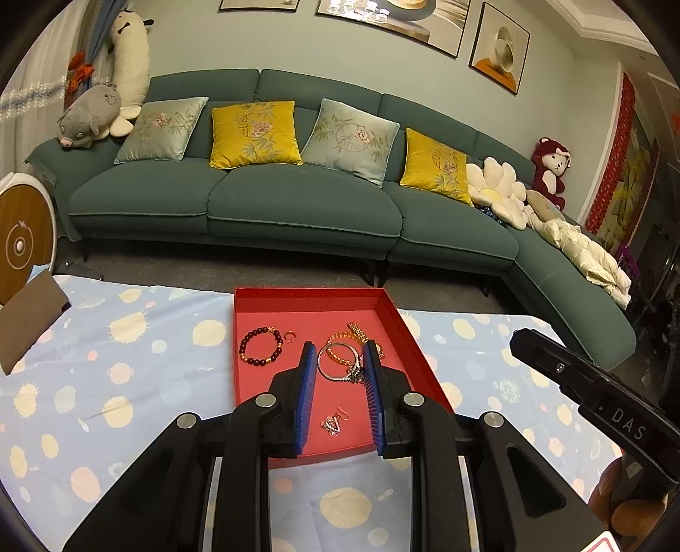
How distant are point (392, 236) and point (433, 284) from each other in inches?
19.55

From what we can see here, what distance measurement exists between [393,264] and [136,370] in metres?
1.059

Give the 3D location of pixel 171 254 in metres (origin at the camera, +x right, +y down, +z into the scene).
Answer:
(-0.794, -0.147, 1.042)

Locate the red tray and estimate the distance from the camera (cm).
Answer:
(421, 361), 33.7 cm

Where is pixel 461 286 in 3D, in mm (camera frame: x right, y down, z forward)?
(683, 5, 1391)

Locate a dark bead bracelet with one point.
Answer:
(260, 346)

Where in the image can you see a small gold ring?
(290,336)

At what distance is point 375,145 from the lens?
44.77 inches

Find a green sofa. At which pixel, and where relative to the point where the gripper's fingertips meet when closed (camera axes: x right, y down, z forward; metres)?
[298,204], offset (-0.147, -0.310, 0.728)

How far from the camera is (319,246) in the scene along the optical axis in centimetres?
96.4

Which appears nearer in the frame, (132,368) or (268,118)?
(132,368)

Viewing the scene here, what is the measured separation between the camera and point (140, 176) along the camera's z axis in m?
0.755

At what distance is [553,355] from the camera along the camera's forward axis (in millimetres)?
104

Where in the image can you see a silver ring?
(340, 364)

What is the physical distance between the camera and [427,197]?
44.81 inches

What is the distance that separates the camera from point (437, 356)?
1.325 ft

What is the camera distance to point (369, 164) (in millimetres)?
1153

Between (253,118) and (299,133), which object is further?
(299,133)

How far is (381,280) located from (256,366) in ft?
3.060

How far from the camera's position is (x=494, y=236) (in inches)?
42.43

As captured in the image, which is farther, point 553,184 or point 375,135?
point 553,184

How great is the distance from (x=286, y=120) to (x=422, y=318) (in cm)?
113.3
